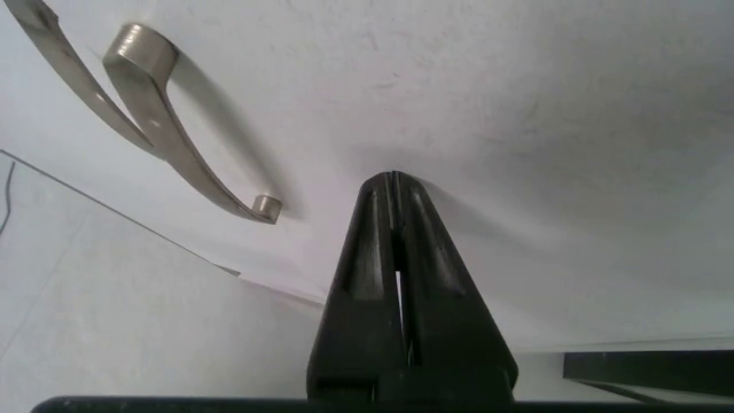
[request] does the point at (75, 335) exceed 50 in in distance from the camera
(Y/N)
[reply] N.
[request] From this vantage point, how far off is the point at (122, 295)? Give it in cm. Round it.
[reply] About 78 cm.
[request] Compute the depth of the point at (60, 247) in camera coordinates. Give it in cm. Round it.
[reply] About 84 cm.
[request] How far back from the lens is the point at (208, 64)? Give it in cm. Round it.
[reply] About 13 cm.
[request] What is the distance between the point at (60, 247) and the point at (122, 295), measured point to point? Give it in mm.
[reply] About 214 mm.
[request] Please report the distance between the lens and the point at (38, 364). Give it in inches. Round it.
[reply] About 29 in.
